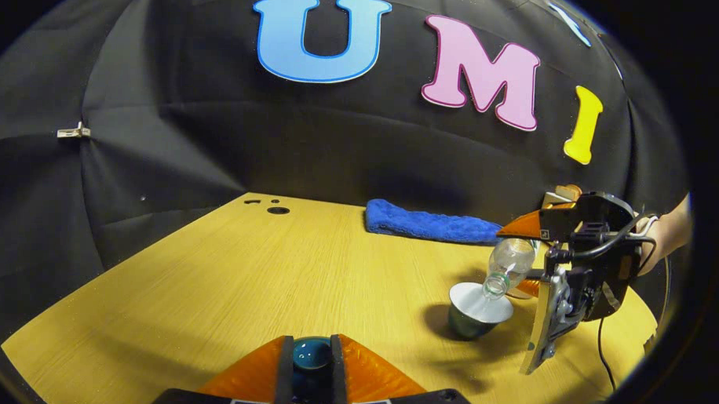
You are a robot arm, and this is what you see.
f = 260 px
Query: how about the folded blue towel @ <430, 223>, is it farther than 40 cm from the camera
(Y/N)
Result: Y
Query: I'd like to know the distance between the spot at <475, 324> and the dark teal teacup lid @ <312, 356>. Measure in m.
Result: 0.186 m
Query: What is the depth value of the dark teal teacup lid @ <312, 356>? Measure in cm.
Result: 10.5 cm
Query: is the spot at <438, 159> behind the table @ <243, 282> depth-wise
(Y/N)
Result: Y
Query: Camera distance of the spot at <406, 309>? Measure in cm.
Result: 27.8 cm
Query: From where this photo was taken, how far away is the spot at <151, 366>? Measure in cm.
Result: 10.6 cm
